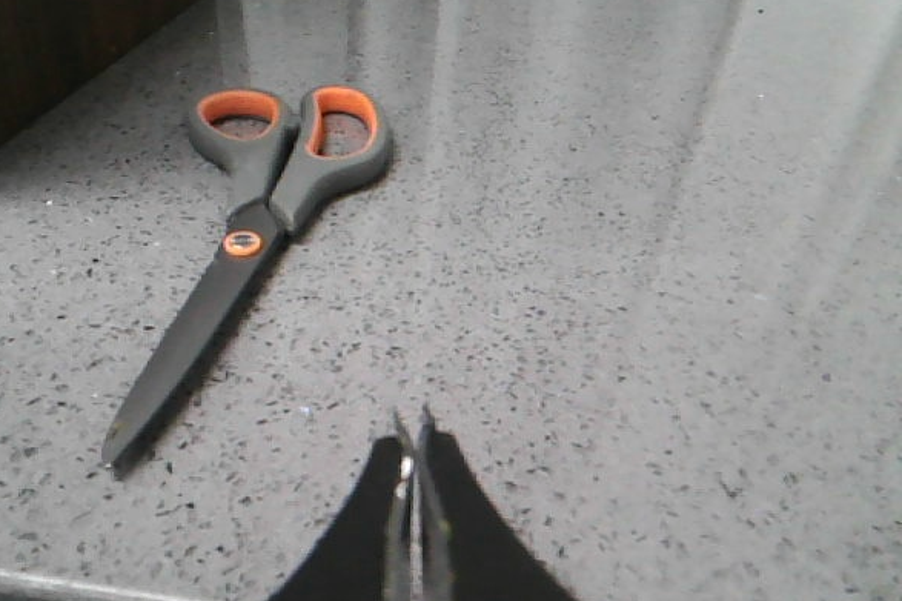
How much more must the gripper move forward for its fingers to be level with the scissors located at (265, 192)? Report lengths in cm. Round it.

14 centimeters.

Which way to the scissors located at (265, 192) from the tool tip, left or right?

Left.

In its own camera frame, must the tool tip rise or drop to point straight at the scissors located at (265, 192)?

Up.

